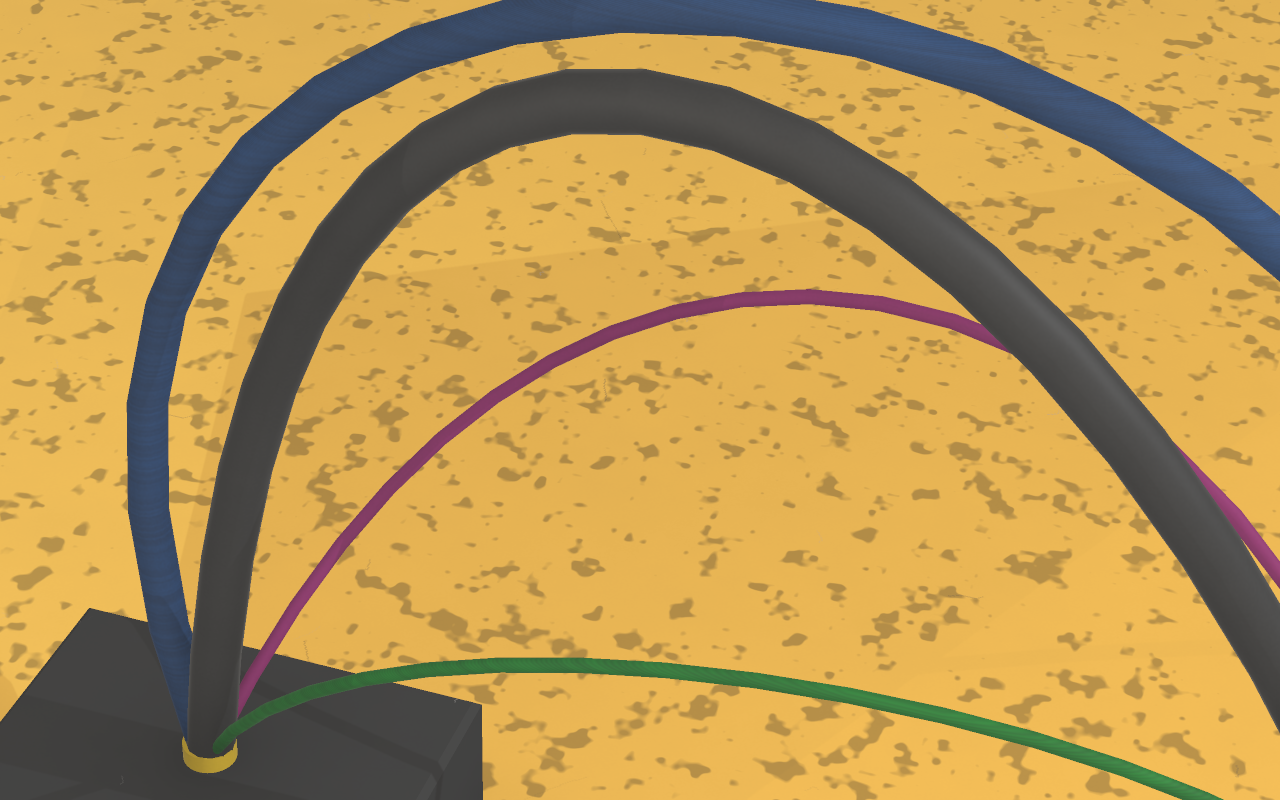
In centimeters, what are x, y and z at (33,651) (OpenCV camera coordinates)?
(-18.8, 7.8, 86.5)

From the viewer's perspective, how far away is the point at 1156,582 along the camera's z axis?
0.907 meters

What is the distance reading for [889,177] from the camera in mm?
539

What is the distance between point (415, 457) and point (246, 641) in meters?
0.150

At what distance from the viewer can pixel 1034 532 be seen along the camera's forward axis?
92.7 cm

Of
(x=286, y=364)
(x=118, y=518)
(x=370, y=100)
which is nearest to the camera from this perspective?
(x=286, y=364)

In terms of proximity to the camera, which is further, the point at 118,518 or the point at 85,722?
the point at 118,518

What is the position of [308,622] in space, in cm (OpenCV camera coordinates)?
(-10.5, 7.0, 88.0)

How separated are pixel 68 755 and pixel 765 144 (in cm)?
31.0

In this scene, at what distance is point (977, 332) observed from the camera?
0.660 metres

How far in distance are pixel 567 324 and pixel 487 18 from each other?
407 millimetres

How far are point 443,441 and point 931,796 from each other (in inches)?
7.48

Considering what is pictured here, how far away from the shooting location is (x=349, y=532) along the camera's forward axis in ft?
2.479

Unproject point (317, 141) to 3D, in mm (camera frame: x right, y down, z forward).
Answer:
(-130, -104, 1122)

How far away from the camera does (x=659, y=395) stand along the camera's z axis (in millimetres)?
985

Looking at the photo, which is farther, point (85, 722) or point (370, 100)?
point (370, 100)

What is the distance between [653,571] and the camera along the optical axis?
0.905 metres

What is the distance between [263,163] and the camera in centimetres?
65.4

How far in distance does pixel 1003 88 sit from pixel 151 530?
261 mm

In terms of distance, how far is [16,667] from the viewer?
2.819ft

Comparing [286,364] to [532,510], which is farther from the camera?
[532,510]

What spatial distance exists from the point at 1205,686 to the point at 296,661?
285 millimetres

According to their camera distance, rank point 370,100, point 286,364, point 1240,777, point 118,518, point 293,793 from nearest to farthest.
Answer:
point 286,364, point 293,793, point 1240,777, point 118,518, point 370,100
